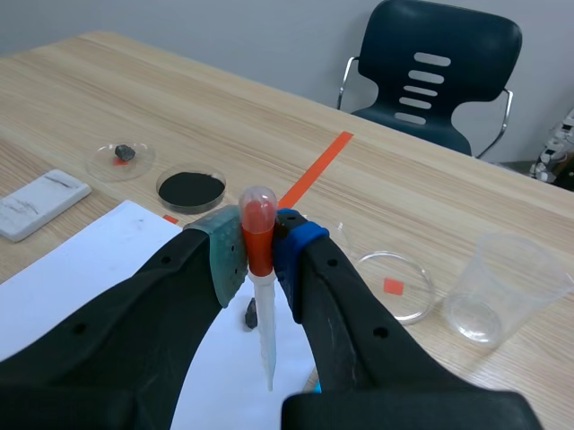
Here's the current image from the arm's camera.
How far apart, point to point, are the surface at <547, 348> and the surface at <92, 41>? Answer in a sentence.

Between the surface at <547, 348> and the surface at <92, 41>, the distance is 97.2 cm.

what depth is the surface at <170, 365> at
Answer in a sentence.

In camera coordinates, the surface at <170, 365> has a depth of 8.3 cm.

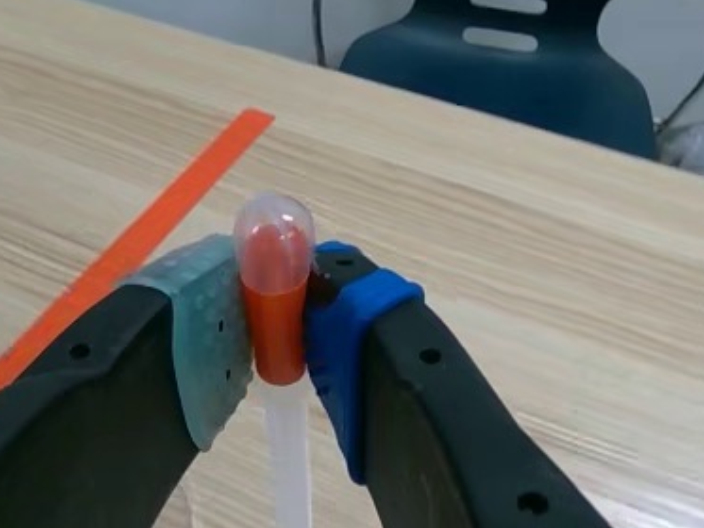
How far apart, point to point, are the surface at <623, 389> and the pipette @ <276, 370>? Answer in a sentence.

Between the surface at <623, 389> and the pipette @ <276, 370>, the distance is 23.8 cm.

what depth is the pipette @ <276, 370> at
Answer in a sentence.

In camera coordinates, the pipette @ <276, 370> has a depth of 12.0 cm.

